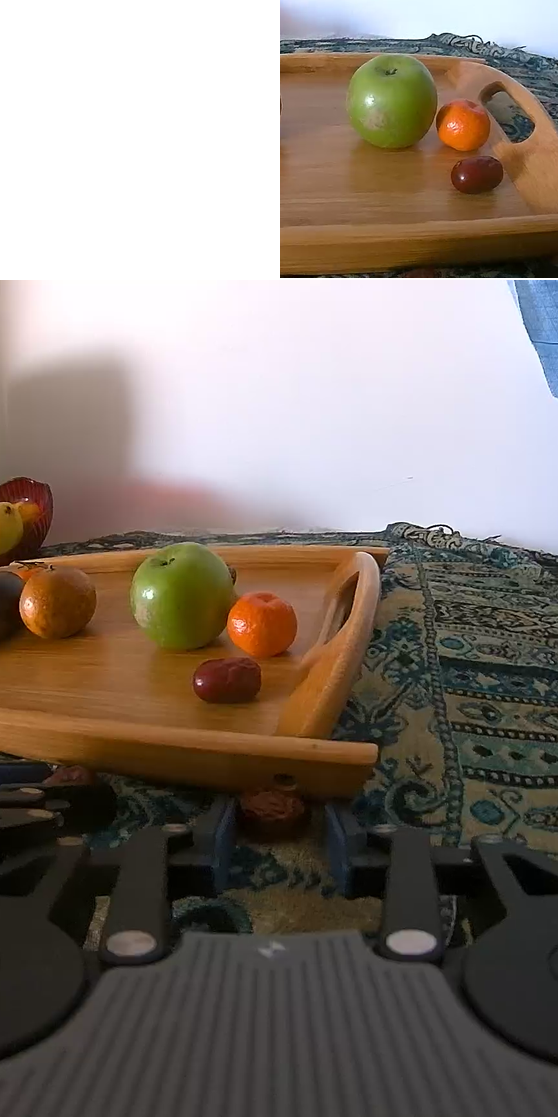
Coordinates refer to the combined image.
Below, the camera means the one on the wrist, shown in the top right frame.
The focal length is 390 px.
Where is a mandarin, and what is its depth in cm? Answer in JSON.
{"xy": [462, 125], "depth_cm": 24.5}
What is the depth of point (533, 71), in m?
0.48
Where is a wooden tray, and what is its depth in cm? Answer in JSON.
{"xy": [313, 247], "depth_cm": 15.8}
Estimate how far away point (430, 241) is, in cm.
16.7
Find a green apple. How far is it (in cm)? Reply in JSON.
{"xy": [392, 101], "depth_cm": 22.4}
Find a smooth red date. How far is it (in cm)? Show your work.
Pixel: (477, 175)
Opposite edges: (474, 157), (480, 193)
Size in pixels = √((480 - 474)² + (193 - 157)²) = 36 px
True size ≈ 2.1 cm
Distance = focal length · true size / size in pixels = 390 · 2.1 / 36 = 22.8 cm
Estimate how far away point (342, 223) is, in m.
0.20
